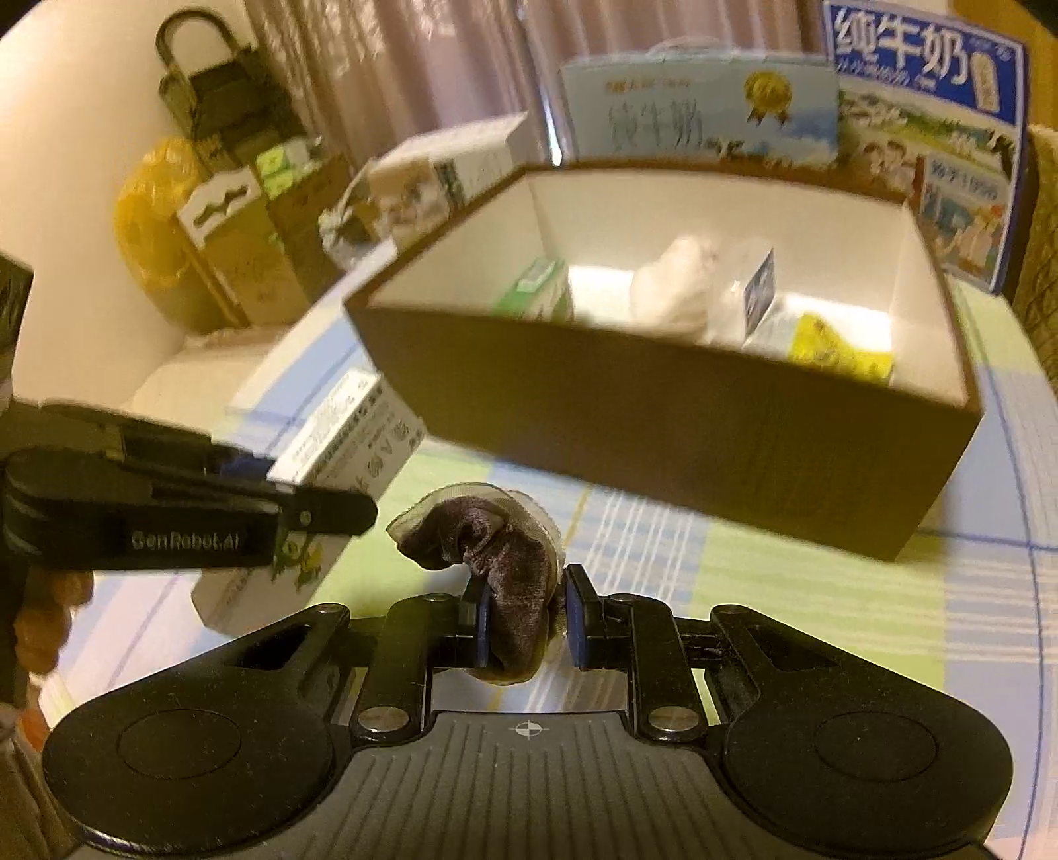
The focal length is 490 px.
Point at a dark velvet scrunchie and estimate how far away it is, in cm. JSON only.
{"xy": [492, 556], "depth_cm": 12.3}
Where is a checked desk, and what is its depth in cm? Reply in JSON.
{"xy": [760, 583], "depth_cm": 23.2}
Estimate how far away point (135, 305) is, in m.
1.18
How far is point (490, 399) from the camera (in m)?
0.28
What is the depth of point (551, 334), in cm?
22.0
